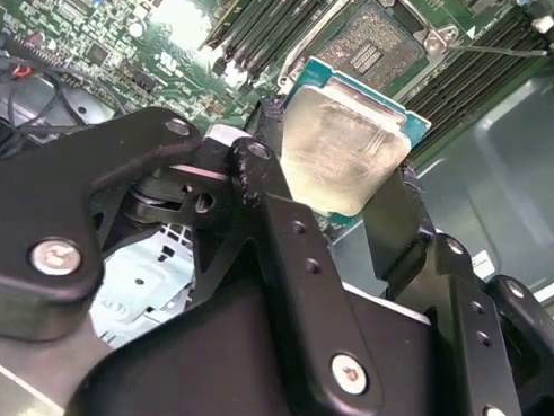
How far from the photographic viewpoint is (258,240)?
8.6 cm

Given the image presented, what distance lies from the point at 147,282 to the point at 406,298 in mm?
224

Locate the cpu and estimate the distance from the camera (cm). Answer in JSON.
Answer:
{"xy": [344, 157], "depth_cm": 14.5}

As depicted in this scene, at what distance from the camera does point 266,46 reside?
27.7 cm

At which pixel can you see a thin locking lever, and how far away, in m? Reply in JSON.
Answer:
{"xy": [497, 50], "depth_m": 0.269}

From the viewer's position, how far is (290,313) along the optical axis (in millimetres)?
68

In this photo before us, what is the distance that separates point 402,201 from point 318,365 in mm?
87

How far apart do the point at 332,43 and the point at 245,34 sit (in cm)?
5.4

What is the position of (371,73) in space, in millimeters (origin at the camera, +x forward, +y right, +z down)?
(282, 61, -87)

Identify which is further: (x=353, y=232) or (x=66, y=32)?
(x=353, y=232)

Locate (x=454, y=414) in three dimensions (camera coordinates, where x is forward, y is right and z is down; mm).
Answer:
(68, 27, 31)

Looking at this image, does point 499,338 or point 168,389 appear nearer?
point 168,389

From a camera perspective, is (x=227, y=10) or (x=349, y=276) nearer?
(x=227, y=10)

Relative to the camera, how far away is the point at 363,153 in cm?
14.4

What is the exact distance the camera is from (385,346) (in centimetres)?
8.0

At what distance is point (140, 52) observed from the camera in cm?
28.6

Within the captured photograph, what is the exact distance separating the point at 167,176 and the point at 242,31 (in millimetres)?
197

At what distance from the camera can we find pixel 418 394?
0.242ft

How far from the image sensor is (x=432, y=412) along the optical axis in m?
0.072
